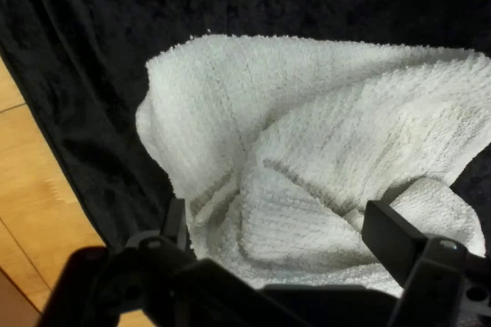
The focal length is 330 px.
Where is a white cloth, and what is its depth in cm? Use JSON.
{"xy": [297, 127], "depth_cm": 18.5}
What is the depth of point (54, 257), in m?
0.283
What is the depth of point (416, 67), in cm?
16.8
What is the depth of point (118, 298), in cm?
11.0
